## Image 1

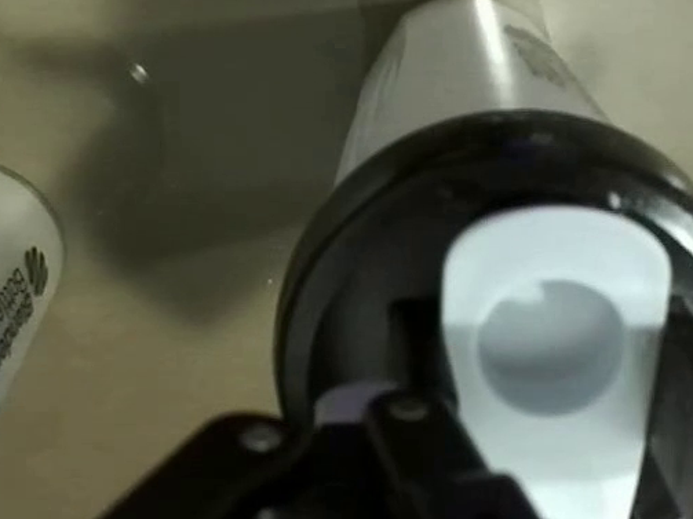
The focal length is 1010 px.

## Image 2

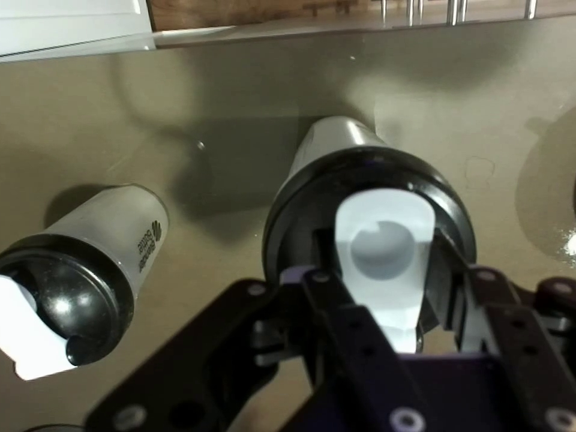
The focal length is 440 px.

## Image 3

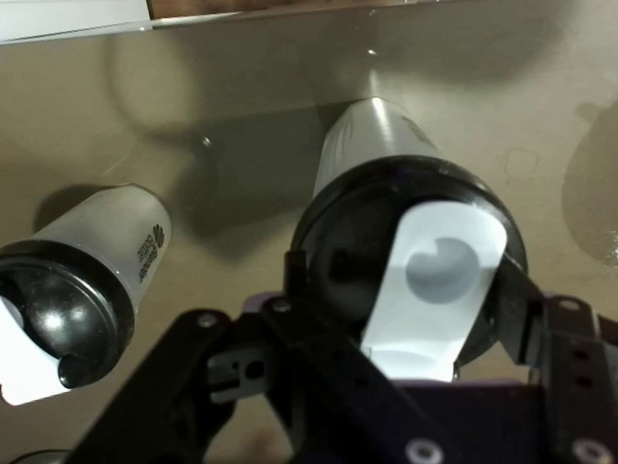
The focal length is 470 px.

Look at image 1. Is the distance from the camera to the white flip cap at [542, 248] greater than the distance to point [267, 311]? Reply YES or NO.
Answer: NO
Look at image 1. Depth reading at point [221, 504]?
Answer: 4.2 in
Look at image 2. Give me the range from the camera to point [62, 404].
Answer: 21.2 in
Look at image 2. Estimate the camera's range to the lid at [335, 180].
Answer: 6.6 in
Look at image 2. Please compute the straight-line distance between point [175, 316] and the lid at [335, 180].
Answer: 13.9 in
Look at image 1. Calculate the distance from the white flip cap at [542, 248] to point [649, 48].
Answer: 9.0 in
